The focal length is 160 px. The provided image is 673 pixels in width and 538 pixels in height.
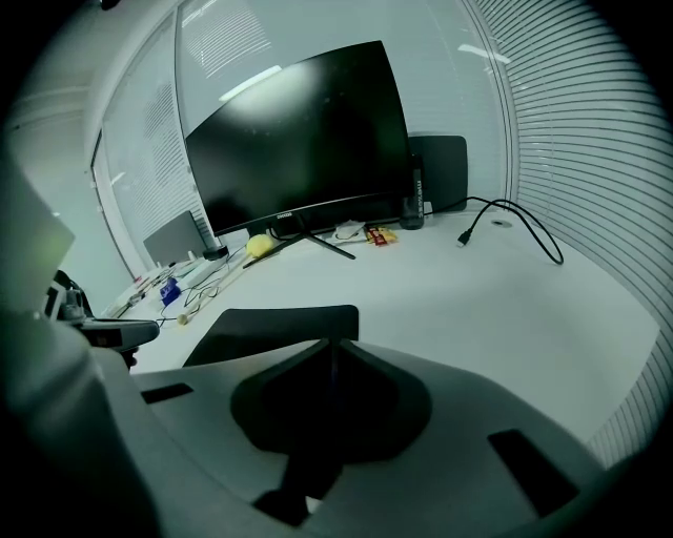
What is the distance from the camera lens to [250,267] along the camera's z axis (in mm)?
418

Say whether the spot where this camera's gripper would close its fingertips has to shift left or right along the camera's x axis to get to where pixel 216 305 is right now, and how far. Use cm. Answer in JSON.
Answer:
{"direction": "left", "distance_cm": 25.8}

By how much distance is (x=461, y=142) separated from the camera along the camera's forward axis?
317 millimetres

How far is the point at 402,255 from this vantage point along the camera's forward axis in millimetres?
308

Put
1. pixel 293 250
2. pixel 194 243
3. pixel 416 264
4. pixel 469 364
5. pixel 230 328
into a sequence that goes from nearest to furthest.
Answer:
1. pixel 469 364
2. pixel 230 328
3. pixel 416 264
4. pixel 293 250
5. pixel 194 243

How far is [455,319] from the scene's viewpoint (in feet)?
0.530

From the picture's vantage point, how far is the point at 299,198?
34.6cm

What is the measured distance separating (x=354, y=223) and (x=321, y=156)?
0.196 metres

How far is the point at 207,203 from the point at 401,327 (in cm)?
60.2

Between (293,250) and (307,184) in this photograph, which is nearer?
(307,184)

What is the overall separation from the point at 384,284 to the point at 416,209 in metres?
0.257

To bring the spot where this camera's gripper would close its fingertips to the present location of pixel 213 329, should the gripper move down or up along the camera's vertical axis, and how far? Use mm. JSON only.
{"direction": "down", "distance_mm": 56}

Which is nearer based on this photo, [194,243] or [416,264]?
[416,264]

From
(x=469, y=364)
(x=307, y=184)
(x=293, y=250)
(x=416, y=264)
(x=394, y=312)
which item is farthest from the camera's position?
(x=293, y=250)

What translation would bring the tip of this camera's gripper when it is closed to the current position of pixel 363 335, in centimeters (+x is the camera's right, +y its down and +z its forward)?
(3.7, 2.9, 7.0)

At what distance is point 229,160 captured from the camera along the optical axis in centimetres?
32.3

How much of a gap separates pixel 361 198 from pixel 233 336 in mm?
346

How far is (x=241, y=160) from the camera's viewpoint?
32.0 cm

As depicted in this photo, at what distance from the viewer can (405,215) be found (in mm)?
404

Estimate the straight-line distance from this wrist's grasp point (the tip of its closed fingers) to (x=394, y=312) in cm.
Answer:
12.1

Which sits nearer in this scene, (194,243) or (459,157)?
(459,157)

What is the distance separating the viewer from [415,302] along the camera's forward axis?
0.202 metres

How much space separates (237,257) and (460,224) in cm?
73.8

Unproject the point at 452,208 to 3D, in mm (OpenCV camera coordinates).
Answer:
(370, -186, 431)

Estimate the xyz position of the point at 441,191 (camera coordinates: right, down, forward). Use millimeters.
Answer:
(313, -226, 406)

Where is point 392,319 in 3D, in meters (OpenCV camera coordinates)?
(0.068, 0.068, 0.187)

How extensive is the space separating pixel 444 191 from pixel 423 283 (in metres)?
0.362
